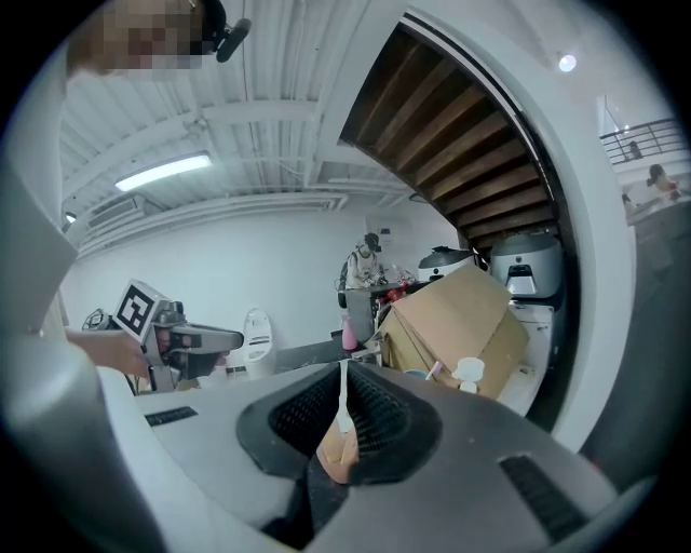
1. For my depth test, please say which of pixel (234, 200) and pixel (338, 151) is the farther object.
pixel (234, 200)
2. i need the depth for pixel (422, 344)
Report lengths in metres.
That's 0.42 m.
3. Who's farther from the camera here, pixel (407, 238) or the pink pump bottle?
I'd go with pixel (407, 238).
